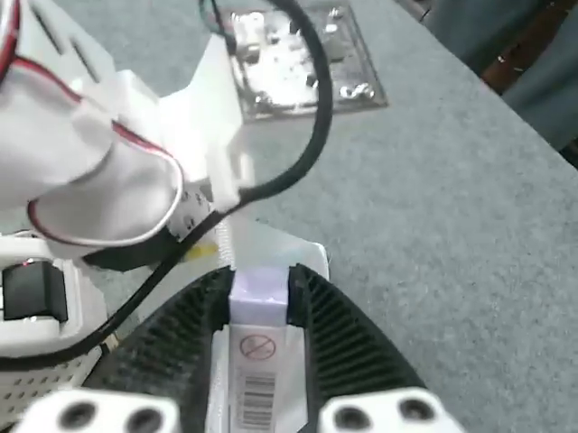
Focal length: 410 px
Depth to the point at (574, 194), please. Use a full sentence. The depth of the point at (574, 194) is 44.5 cm.
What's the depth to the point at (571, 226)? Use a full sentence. The point at (571, 226) has a depth from the camera of 42.8 cm.
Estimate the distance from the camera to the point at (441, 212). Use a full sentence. In this image, the depth of the point at (441, 212) is roughly 41.7 cm.
